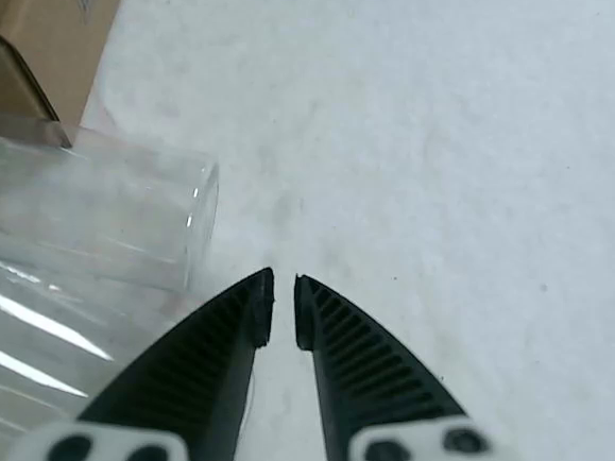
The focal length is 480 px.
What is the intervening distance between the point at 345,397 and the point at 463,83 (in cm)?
16.7

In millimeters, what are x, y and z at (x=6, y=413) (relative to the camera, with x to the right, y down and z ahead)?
(-88, 54, 140)

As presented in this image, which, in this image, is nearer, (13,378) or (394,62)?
(13,378)

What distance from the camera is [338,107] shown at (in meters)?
0.197

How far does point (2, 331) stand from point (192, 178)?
0.077 meters

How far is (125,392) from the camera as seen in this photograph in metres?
0.088

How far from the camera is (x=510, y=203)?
0.633 feet

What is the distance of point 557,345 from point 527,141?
87 millimetres

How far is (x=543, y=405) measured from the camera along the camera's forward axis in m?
0.166

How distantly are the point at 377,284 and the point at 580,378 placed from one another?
0.259ft

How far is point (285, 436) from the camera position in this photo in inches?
5.92

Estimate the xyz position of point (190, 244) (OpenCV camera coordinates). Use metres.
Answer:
(-0.040, 0.005, 0.166)

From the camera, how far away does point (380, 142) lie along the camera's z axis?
0.194 metres

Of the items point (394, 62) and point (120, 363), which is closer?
point (120, 363)

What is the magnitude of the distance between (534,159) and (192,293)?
151mm

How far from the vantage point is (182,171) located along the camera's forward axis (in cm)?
17.5

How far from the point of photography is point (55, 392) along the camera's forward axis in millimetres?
144

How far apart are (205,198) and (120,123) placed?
0.141 feet

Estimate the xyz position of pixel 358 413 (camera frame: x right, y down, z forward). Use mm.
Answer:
(9, 34, 89)

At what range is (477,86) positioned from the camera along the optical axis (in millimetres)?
214
